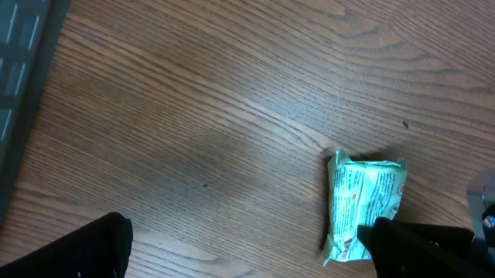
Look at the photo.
which way to nudge the arm for the teal packet seen at (366, 184), left or right
right
Which direction, left or right, aligns the end effector with the barcode seen at (348, 242)?
right
How far forward must the end effector still travel before its fingertips come level with the teal packet seen at (366, 184), in inches? Round it.
5
